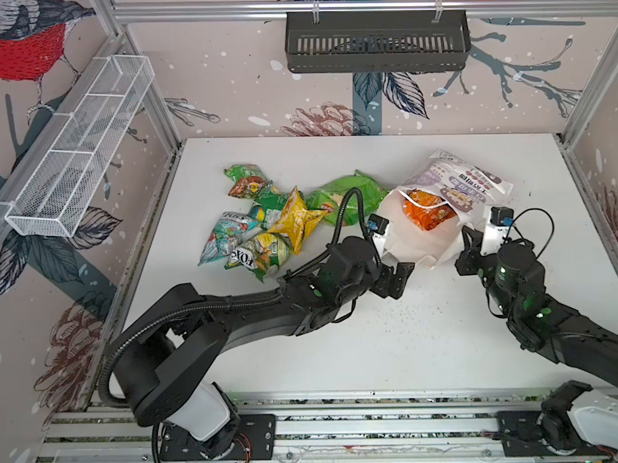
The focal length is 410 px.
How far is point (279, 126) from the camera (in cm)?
123.7
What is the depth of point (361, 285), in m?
0.73
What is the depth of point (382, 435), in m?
0.76
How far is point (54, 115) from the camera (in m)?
0.78
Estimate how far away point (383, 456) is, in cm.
73.1
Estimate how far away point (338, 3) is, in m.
0.95
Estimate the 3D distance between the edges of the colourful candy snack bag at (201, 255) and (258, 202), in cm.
18.1
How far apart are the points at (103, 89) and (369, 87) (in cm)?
63.8
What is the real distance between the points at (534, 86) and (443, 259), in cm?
59.2
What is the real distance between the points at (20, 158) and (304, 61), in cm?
55.8
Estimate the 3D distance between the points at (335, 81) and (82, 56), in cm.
58.6
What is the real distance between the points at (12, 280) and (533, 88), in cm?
123.5
